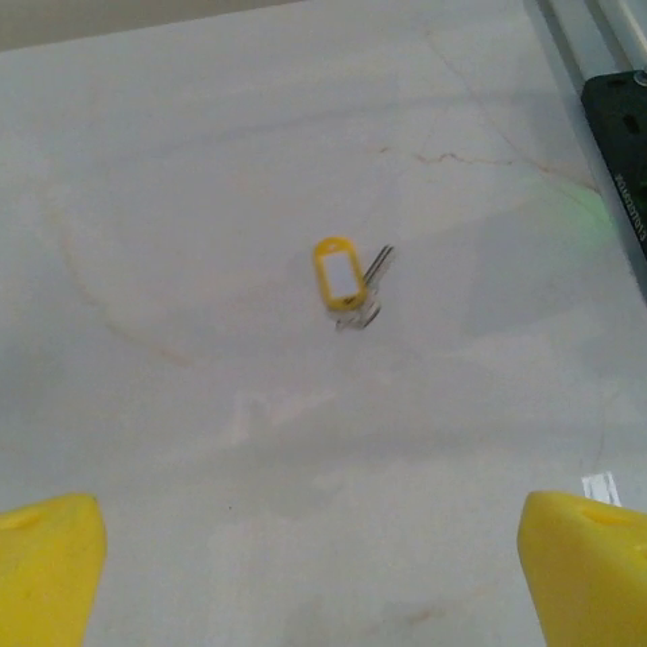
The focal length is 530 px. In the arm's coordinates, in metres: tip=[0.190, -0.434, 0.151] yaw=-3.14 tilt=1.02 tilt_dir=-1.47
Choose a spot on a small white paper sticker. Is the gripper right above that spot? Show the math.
Small white paper sticker: pixel (599, 487)
Spot straight below the gripper: (367, 593)
Gap right in the picture ~ 0.095 m
Gap up in the picture ~ 0.036 m
Picture right, in the arm's axes = (cos(yaw), sin(yaw)) = (cos(-3.14), sin(-3.14)) = (-1.000, -0.002)
Picture up, in the arm's axes = (-sin(yaw), cos(yaw)) = (0.002, -1.000)
Move = gap right * picture right + gap up * picture up = 0.095 * (-1.000, -0.002) + 0.036 * (0.002, -1.000) = (-0.095, -0.036) m
Target = tip + move = (0.190, -0.434) + (-0.095, -0.036) = (0.095, -0.470) m
Distance to move = sqrt((-0.095)**2 + (-0.036)**2) = 0.102 m
Lined up (within 0.02 m)? 0.102 >= 0.02, so no
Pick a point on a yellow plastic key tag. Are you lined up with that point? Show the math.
Yellow plastic key tag: pixel (337, 271)
Spot straight below the gripper: (367, 593)
Gap right in the picture ~ -0.004 m
Gap up in the picture ~ 0.150 m
Picture right, in the arm's axes = (cos(yaw), sin(yaw)) = (cos(-3.14), sin(-3.14)) = (-1.000, -0.002)
Picture up, in the arm's axes = (-sin(yaw), cos(yaw)) = (0.002, -1.000)
Move = gap right * picture right + gap up * picture up = -0.004 * (-1.000, -0.002) + 0.150 * (0.002, -1.000) = (0.004, -0.150) m
Target = tip + move = (0.190, -0.434) + (0.004, -0.150) = (0.194, -0.584) m
Distance to move = sqrt(0.004**2 + (-0.150)**2) = 0.150 m
Lined up (within 0.02 m)? 0.150 >= 0.02, so no
